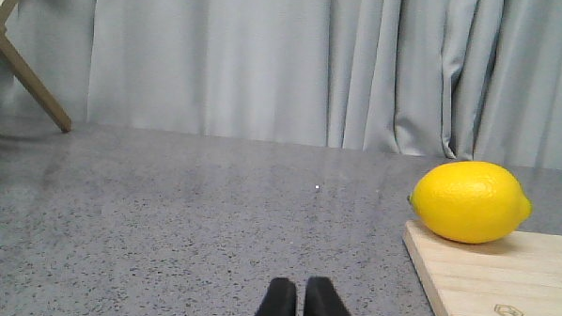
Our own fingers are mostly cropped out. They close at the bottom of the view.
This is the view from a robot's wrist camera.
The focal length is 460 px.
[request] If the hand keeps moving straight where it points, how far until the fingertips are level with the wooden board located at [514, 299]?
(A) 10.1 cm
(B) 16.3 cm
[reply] B
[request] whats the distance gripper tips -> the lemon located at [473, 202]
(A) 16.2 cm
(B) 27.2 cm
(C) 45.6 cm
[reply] B
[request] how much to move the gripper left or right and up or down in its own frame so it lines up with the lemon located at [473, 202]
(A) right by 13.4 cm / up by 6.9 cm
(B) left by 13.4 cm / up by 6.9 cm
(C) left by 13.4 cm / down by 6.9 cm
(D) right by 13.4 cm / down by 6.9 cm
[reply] D
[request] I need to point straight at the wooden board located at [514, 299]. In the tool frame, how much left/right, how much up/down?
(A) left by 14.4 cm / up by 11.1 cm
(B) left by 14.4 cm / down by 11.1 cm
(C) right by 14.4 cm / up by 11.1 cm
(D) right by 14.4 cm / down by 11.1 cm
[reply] D
